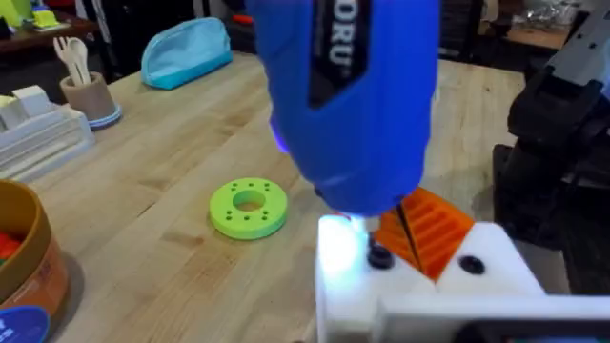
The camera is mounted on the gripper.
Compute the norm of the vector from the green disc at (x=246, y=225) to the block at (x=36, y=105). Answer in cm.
approx 33.8 cm
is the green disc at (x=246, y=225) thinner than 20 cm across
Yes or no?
Yes.
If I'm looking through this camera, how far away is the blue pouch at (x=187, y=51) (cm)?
68.7 cm from the camera.
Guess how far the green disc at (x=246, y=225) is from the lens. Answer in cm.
Around 36.9 cm.
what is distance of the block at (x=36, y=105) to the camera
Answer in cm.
Close to 45.8 cm.
